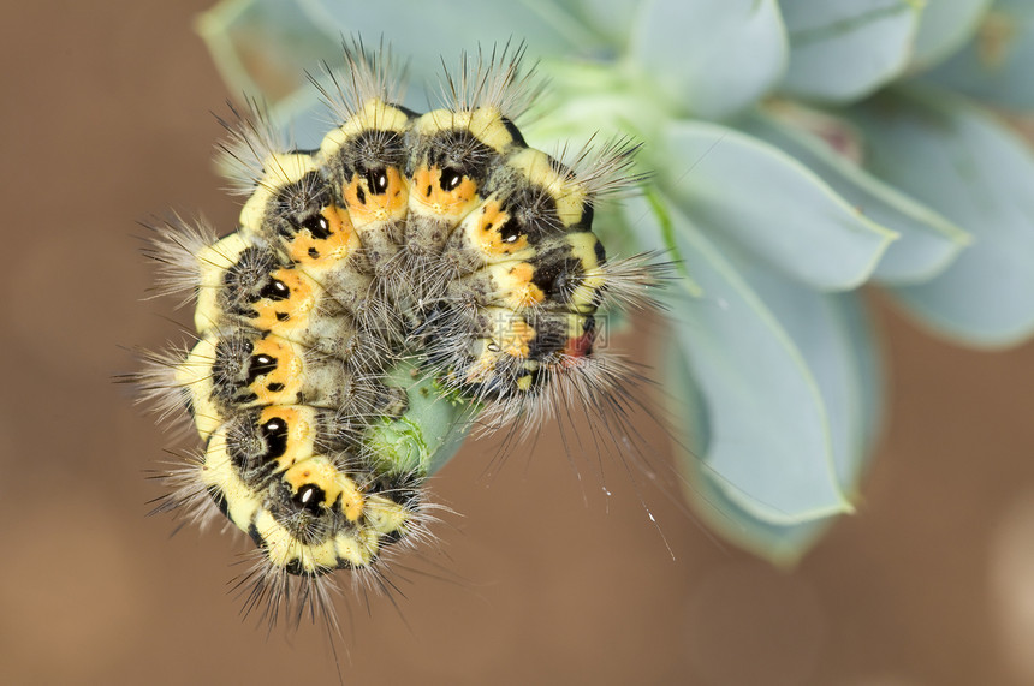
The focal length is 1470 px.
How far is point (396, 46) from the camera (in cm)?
6.8
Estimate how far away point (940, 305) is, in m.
0.075
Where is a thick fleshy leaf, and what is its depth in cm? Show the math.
Pixel: (748, 383)
Edges: (659, 196), (808, 518)
Apparent span = sqrt((808 - 659)**2 + (518 - 196)**2) = 355 px
Real span ~ 1.6 cm
Distance = focal length * real span / apparent span = 1470 * 1.6 / 355 = 6.6 cm
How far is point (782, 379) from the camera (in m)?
0.066
